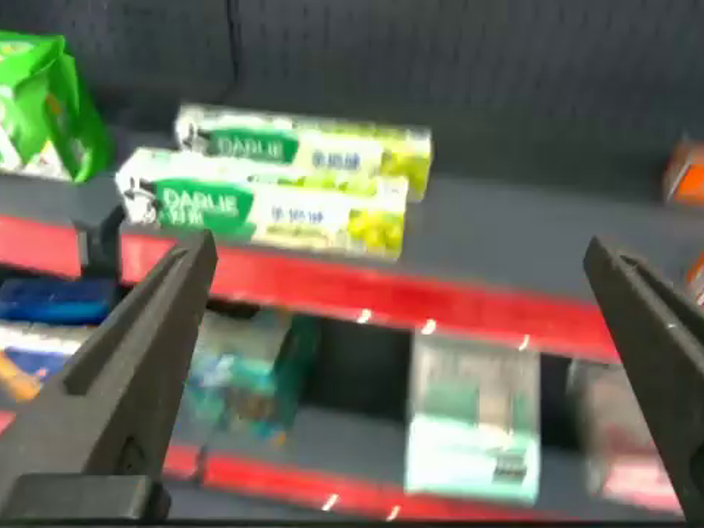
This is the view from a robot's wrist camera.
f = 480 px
Q: How far is the spot at pixel 0,126 from the spot at pixel 251,310? In millimetres, please. Format: JSON
A: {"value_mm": 290}
Q: The spot at pixel 436,439 or the spot at pixel 0,126, farther from camera? Format: JSON
A: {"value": "spot at pixel 436,439"}
Q: Compute the depth of the spot at pixel 181,31 in camera coordinates. In millimetres, please. Format: JSON
A: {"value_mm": 554}
Q: In this image, which is closer: the spot at pixel 289,289 or the spot at pixel 506,433? Format: JSON
A: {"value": "spot at pixel 289,289"}
